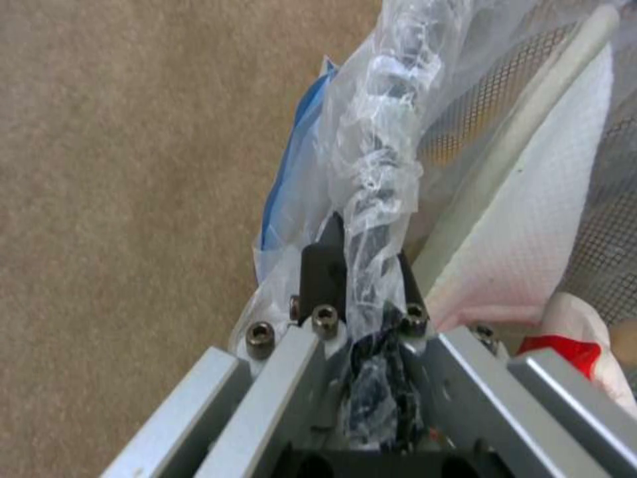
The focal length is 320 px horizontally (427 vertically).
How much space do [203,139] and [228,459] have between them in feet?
1.420

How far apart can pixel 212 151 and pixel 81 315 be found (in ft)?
0.701

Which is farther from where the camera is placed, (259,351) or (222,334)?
(222,334)

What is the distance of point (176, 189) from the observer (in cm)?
41.6

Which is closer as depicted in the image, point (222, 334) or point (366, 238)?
point (366, 238)

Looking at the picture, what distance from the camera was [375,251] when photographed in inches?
4.23

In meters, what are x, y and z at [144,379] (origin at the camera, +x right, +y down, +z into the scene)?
(-0.190, 0.114, 0.353)

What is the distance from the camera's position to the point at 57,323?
33.8cm

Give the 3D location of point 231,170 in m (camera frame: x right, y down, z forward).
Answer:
(-0.119, -0.075, 0.452)

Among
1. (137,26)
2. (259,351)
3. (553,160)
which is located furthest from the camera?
(137,26)

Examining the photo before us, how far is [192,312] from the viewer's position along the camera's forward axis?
38.9 centimetres

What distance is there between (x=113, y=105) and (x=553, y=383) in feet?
1.598

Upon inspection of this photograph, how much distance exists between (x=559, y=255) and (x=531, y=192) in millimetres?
30

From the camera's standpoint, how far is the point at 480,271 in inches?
6.30

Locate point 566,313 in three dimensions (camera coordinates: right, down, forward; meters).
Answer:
(0.142, 0.031, 0.182)

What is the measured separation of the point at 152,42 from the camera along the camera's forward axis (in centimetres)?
45.2

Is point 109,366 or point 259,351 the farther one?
point 109,366

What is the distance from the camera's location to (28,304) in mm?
333

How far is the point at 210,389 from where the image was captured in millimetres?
76

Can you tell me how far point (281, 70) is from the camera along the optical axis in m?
0.527

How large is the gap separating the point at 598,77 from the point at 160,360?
406 mm

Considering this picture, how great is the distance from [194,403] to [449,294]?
13.0 cm

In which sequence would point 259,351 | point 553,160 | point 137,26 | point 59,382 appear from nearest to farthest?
point 259,351
point 553,160
point 59,382
point 137,26
